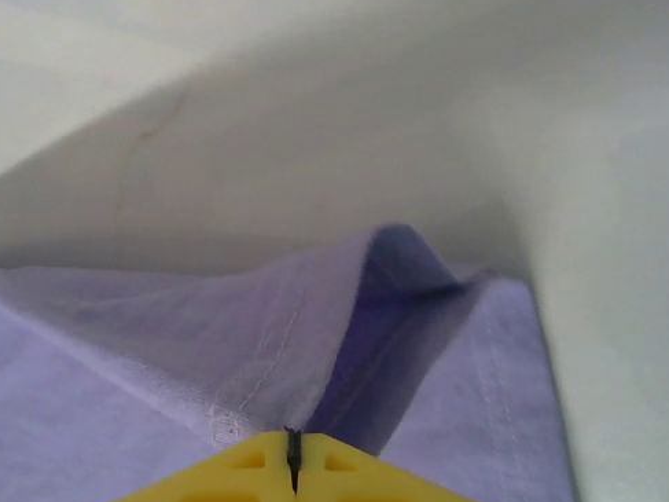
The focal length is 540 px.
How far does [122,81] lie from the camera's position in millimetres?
250

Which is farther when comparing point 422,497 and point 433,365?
point 433,365

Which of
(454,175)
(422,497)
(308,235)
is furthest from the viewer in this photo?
(308,235)

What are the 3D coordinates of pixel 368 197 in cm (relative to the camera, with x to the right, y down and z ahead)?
(1.2, -1.9, 19.8)

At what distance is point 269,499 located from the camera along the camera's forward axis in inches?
2.63

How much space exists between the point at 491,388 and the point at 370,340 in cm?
4.3

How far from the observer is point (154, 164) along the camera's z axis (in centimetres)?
24.6

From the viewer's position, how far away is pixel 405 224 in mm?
191

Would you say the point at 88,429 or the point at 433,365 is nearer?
the point at 433,365

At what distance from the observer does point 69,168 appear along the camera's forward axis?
10.84 inches

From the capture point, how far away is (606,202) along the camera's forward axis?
0.536ft

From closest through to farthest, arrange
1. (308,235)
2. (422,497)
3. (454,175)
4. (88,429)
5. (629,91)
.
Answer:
1. (422,497)
2. (629,91)
3. (454,175)
4. (308,235)
5. (88,429)

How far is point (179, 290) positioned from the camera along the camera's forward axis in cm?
23.8

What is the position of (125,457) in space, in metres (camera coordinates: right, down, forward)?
(-0.114, 0.113, 0.283)

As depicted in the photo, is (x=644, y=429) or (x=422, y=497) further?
(x=644, y=429)

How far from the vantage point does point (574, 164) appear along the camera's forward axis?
166 millimetres

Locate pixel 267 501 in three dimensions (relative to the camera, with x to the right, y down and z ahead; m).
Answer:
(-0.009, 0.032, 0.067)

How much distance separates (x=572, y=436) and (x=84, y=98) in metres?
0.258

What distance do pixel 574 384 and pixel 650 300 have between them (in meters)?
0.034

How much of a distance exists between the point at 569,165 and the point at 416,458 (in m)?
0.115

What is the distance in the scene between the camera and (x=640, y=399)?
0.165 m

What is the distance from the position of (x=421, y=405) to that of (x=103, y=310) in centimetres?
15.7

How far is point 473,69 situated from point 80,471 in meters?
0.299
